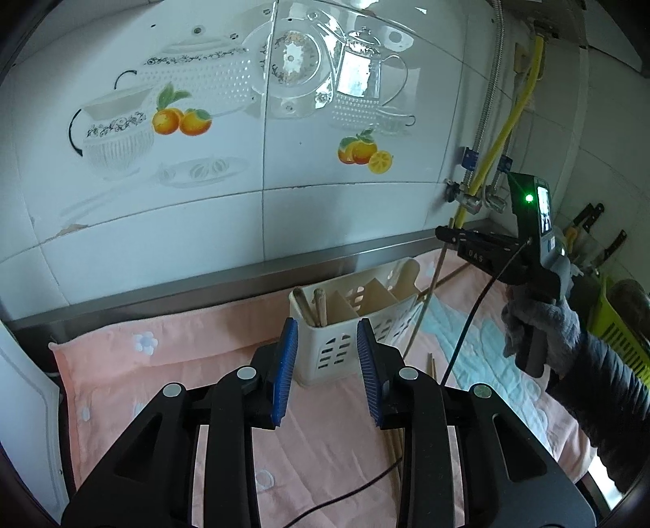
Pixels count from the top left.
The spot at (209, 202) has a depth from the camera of 26.6 cm.
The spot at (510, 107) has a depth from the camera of 40.0 cm.
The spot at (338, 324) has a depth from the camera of 24.7 cm.
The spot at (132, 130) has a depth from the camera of 17.0 cm.
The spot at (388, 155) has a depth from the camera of 34.6 cm.
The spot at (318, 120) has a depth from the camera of 26.8 cm.
